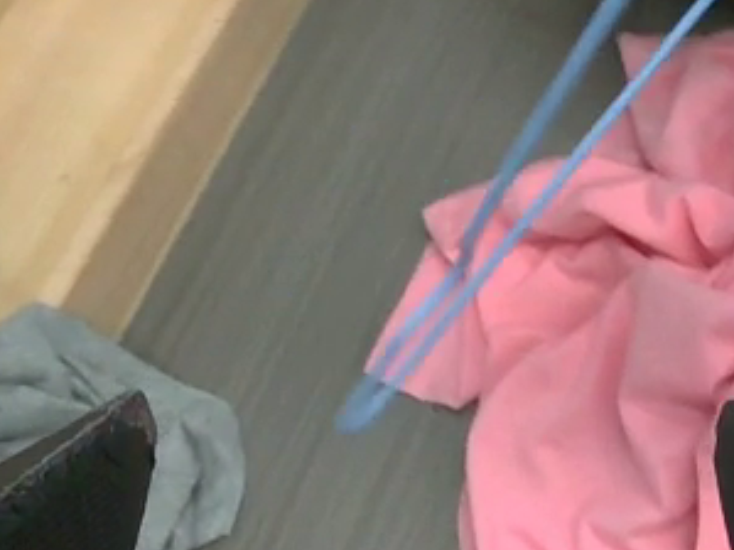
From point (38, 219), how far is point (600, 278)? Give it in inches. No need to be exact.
13 in.

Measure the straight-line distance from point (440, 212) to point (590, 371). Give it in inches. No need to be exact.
5 in.

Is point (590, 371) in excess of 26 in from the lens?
No.

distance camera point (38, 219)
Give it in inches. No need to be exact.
23 in.

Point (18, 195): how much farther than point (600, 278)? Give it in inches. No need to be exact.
7 in.

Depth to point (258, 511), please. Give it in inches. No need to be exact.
18 in.

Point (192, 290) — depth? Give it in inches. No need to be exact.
21 in.

